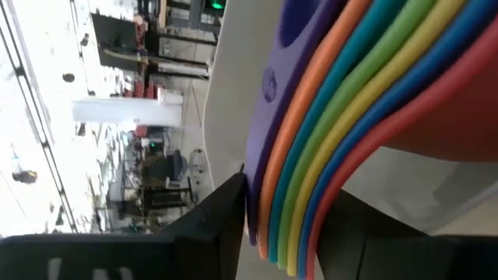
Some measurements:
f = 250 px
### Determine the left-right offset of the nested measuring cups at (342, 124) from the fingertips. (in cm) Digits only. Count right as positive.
1.2

